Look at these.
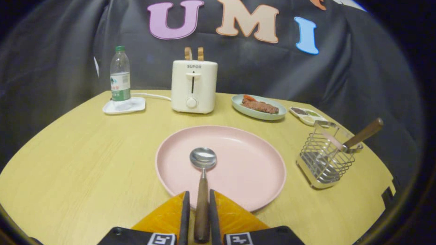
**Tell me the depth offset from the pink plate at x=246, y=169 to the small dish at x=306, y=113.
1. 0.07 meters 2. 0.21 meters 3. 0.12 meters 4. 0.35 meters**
4. 0.35 meters

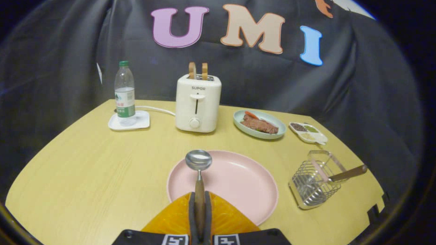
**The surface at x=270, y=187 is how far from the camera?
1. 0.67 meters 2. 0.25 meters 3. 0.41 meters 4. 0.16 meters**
2. 0.25 meters

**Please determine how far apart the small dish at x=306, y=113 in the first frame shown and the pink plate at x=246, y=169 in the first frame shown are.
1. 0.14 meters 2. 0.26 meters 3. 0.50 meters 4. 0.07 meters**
3. 0.50 meters

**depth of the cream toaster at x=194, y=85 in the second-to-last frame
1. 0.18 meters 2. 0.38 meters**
2. 0.38 meters

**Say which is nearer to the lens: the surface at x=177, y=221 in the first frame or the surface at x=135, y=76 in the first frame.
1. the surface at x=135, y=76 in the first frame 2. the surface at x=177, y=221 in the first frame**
2. the surface at x=177, y=221 in the first frame

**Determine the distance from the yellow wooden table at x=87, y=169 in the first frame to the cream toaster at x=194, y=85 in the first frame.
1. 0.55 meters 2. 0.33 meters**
2. 0.33 meters

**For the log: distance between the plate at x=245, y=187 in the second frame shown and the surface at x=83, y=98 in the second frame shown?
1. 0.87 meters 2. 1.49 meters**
1. 0.87 meters

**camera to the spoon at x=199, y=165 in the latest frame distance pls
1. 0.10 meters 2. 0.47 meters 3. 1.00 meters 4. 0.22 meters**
4. 0.22 meters

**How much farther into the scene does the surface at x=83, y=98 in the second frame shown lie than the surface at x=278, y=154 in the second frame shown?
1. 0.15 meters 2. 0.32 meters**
1. 0.15 meters

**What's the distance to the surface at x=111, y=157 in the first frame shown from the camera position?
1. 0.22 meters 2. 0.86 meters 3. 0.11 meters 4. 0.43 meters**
1. 0.22 meters

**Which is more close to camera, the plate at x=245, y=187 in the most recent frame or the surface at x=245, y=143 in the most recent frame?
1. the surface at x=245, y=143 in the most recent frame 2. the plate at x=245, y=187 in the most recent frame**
2. the plate at x=245, y=187 in the most recent frame

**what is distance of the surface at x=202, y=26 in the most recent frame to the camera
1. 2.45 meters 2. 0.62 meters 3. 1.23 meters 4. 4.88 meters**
2. 0.62 meters

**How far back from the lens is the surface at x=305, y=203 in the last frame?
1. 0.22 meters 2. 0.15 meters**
1. 0.22 meters

